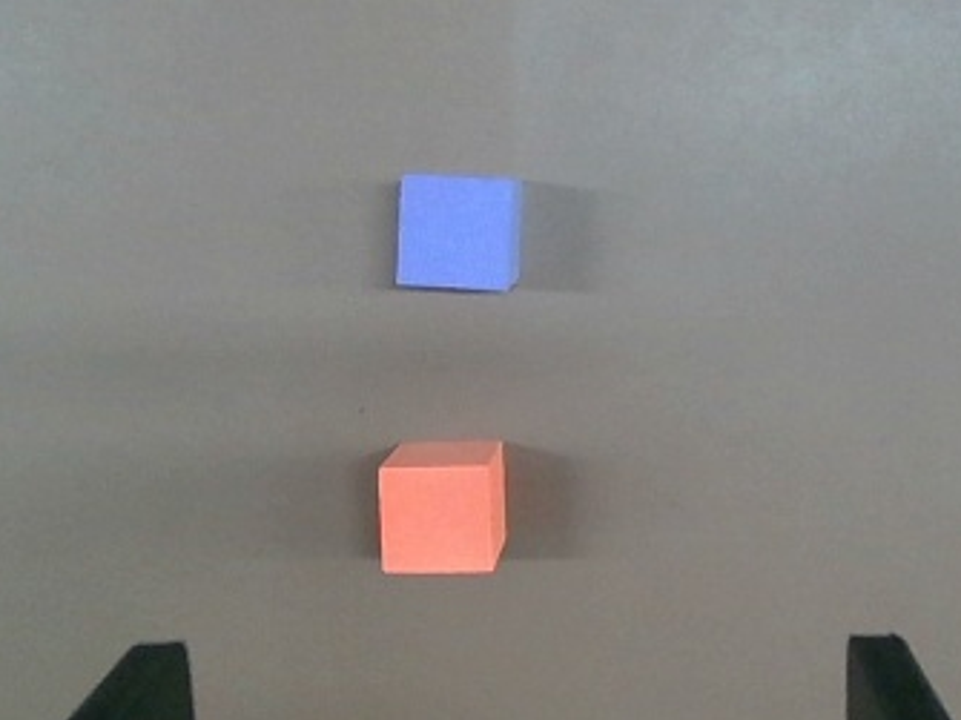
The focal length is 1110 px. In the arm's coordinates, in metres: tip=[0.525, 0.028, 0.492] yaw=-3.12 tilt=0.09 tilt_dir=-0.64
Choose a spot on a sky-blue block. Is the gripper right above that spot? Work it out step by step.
Sky-blue block: at (457, 222)
Going straight down, the gripper lands at: (626, 300)
Error right in the picture: about -0.089 m
Error up in the picture: about 0.049 m
Picture right, in the arm's axes = (cos(yaw), sin(yaw)) = (cos(-3.12), sin(-3.12)) = (-1.000, -0.022)
Picture up, in the arm's axes = (-sin(yaw), cos(yaw)) = (0.022, -1.000)
Move = error right * picture right + error up * picture up = -0.089 * (-1.000, -0.022) + 0.049 * (0.022, -1.000) = (0.090, -0.047) m
Target = tip + move = (0.525, 0.028) + (0.090, -0.047) = (0.615, -0.019) m
Distance to move = sqrt(0.090^2 + (-0.047)^2) = 0.102 m
Lined up (within 0.02 m)? 0.102 >= 0.02, so no
